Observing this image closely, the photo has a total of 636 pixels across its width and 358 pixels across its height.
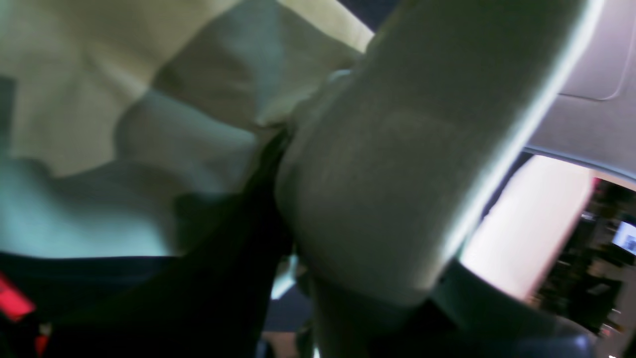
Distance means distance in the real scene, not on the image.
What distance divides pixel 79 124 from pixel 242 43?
86 mm

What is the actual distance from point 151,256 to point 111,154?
0.216 feet

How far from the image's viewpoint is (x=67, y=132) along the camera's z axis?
0.395ft

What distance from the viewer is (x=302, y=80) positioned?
17.7 cm

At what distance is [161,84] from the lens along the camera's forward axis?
5.25 inches

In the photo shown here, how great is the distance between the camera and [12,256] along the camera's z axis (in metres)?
0.125

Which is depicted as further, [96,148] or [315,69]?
[315,69]

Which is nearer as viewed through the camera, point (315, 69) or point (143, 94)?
point (143, 94)

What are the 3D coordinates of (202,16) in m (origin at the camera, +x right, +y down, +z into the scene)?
(-0.057, -0.079, 0.132)

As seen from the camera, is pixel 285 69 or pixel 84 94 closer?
pixel 84 94

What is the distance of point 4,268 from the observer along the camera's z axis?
0.124m

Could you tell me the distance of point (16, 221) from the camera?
12.1 cm

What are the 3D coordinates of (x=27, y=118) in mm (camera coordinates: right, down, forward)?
(-121, -25, 111)

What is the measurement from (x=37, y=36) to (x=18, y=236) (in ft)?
0.294

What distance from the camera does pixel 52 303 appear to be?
14.0 centimetres

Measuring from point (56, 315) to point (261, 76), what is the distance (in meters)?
0.171

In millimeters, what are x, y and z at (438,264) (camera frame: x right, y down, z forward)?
(28, 20, 63)

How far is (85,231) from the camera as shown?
0.455 ft

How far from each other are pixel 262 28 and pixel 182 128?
70 mm

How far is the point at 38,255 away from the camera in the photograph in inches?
5.13

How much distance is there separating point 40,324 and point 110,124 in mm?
113
